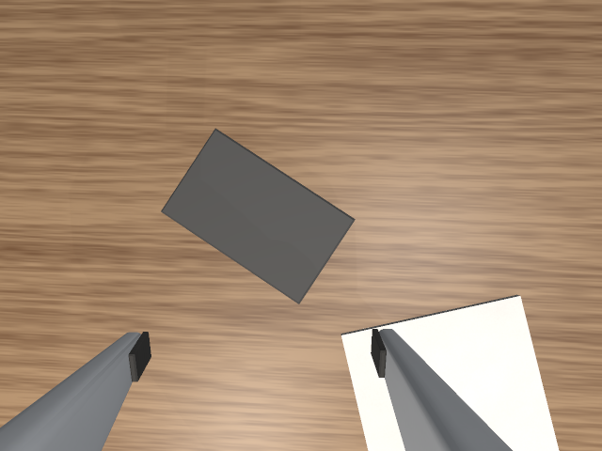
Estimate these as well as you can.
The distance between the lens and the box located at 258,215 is 16.2 centimetres.
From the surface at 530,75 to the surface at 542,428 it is 17.4 centimetres.
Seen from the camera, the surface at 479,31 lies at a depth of 20.4 centimetres.
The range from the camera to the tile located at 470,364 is 19.8 centimetres.
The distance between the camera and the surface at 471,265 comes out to 20.2 centimetres.
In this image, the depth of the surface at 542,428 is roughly 19.5 centimetres.
